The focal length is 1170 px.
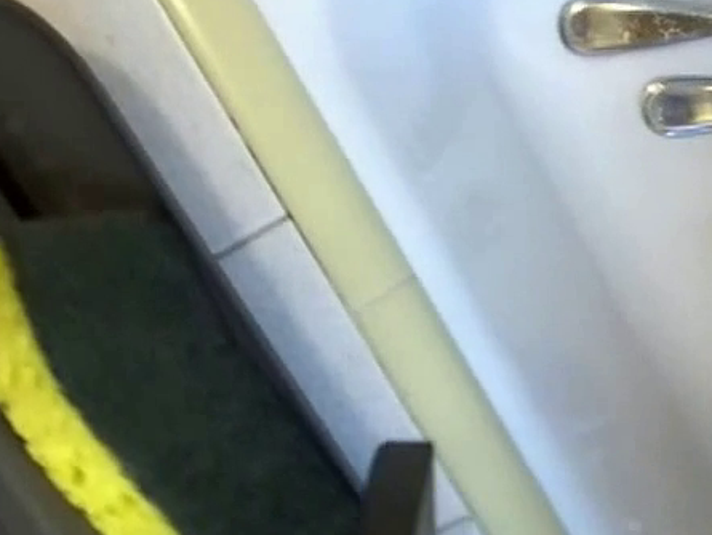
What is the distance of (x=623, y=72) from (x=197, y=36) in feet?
0.69

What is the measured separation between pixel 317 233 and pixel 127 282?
0.09 metres

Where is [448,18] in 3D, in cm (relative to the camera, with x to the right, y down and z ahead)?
(3.8, -9.8, 47.1)

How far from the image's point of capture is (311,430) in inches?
12.49

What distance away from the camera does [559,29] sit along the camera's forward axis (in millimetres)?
497

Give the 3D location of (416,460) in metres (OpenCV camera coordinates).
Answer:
(0.008, 0.024, 0.145)

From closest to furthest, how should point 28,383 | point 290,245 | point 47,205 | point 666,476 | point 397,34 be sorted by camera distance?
point 28,383 < point 47,205 < point 290,245 < point 397,34 < point 666,476

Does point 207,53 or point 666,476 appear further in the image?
point 666,476

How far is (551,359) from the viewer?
42.2 cm

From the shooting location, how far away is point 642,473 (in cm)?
45.1

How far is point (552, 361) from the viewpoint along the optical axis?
426mm

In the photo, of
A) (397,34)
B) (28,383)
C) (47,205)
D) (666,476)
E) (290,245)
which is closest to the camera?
(28,383)

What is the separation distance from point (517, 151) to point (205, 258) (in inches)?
8.44

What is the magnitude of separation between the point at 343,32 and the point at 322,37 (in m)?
0.01

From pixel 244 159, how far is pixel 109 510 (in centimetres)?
13.2

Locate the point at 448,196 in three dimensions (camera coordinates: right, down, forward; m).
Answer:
(0.033, -0.024, 0.407)

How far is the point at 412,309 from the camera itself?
0.37 meters

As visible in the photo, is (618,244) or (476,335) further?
(618,244)

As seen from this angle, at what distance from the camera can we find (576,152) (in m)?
0.50

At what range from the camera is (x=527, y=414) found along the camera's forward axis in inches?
15.05

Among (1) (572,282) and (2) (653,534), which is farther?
(1) (572,282)

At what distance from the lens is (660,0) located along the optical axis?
0.49 meters

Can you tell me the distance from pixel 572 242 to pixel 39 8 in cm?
23.8
